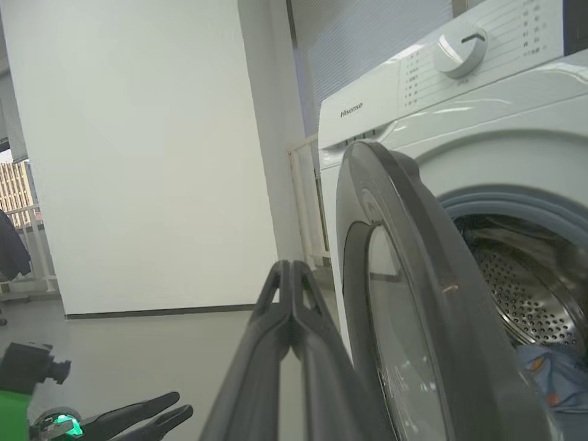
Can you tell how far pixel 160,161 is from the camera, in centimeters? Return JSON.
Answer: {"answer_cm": 173.9}
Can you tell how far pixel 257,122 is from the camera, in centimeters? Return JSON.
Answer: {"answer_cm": 155.0}
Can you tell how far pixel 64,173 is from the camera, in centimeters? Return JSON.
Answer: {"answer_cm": 187.5}
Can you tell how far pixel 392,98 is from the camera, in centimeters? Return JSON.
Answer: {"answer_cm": 41.8}
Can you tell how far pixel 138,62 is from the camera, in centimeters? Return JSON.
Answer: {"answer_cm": 165.9}
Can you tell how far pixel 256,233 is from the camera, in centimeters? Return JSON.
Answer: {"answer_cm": 163.7}
